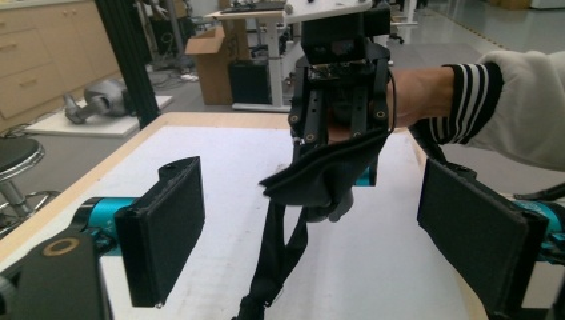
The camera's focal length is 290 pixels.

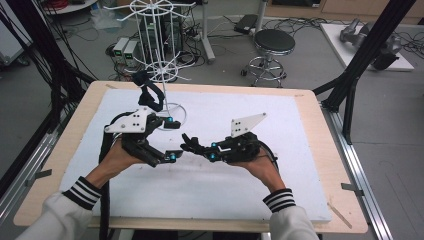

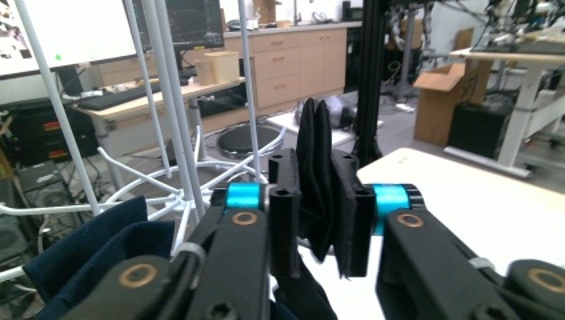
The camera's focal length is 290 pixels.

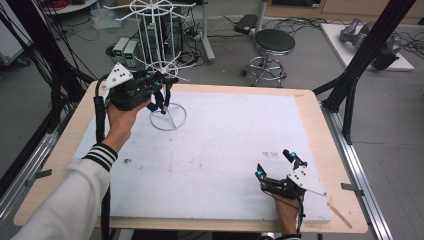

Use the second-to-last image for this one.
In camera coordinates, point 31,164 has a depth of 2.17 metres.
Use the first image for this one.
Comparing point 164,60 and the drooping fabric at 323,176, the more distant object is point 164,60.
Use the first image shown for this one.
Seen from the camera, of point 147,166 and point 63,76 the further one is point 63,76.
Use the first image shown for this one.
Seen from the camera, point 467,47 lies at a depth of 3.17 metres.
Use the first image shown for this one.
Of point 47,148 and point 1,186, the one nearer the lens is point 1,186.
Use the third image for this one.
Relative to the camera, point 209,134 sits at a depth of 2.69 metres.
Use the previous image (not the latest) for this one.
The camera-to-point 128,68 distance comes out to 2.11 metres.
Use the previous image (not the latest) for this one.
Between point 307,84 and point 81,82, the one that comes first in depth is point 81,82.
